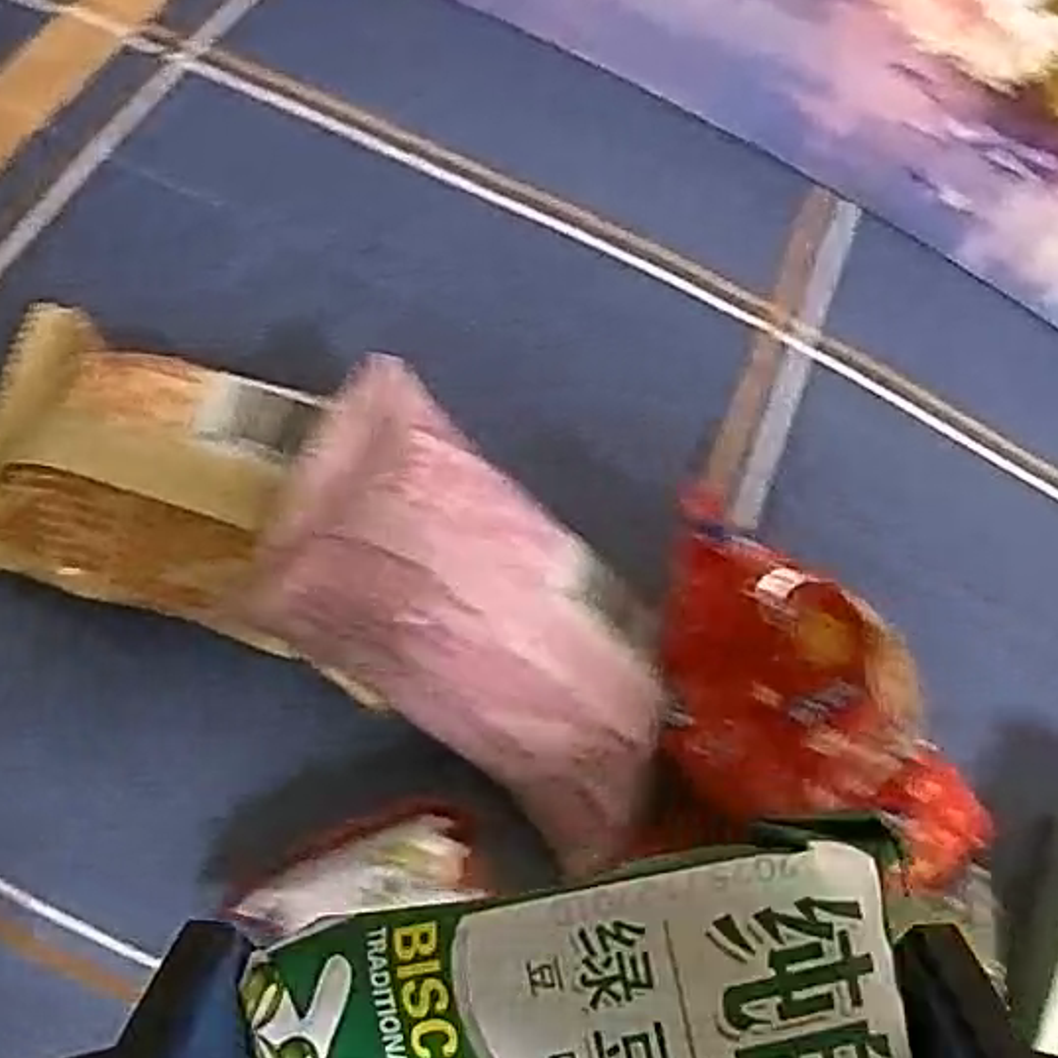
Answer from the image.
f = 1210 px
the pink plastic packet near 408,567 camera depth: 20 centimeters.
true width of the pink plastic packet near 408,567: 5 centimeters.
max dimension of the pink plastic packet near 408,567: 8 centimeters.
